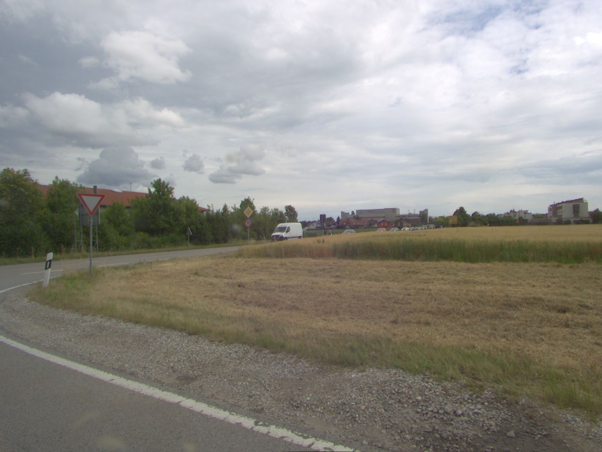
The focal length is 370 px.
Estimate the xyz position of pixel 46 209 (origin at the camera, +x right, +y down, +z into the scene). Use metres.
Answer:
(-24.72, -1.50, 37.57)

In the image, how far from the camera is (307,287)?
9998 mm

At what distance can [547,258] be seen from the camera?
1499cm

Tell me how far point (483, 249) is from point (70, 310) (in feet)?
52.3

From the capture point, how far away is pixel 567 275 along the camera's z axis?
11244mm

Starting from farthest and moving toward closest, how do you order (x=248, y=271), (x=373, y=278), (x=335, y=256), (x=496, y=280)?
(x=335, y=256)
(x=248, y=271)
(x=373, y=278)
(x=496, y=280)

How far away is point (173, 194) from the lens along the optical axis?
46305 mm

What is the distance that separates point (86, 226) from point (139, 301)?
34.2m

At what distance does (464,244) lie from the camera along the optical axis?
17.4 metres

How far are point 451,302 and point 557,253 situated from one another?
35.4 ft

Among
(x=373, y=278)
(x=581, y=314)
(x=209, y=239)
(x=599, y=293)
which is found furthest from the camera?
(x=209, y=239)

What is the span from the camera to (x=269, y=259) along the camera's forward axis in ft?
60.8

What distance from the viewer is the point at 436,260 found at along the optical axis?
1661 centimetres

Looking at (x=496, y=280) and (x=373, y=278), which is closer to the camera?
(x=496, y=280)

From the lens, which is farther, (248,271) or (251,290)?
(248,271)

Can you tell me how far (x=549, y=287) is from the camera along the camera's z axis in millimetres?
9567

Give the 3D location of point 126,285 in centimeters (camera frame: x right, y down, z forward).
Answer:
(-505, 167, 1102)

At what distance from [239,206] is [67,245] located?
34616mm

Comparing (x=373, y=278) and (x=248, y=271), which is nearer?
(x=373, y=278)

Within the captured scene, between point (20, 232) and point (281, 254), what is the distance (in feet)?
79.9

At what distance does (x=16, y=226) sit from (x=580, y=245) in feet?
127

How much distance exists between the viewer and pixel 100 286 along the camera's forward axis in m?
11.4

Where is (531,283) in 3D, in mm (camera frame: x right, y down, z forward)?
(6448, 1559, 9969)
